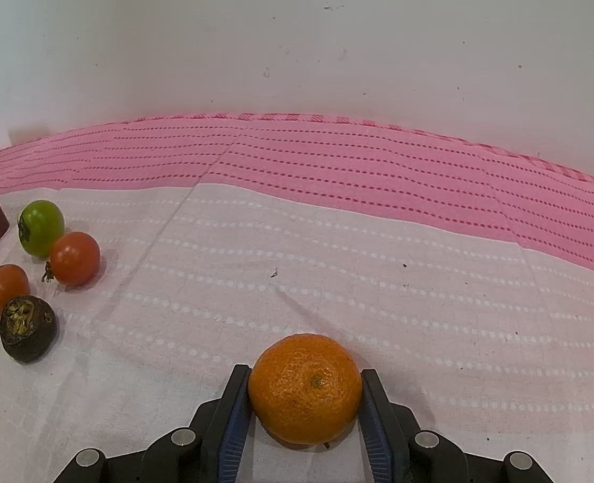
Give me the range from the camera to the point at (209, 271). [m] A rough figure will do. Just the number.
0.17

Check whether the distance from the camera to the point at (434, 323) is below 0.07 meters.
no

What is the Euclidean distance between the point at (209, 271) and the point at (446, 395) (m)? A rough figure will do. Just the number.
0.13

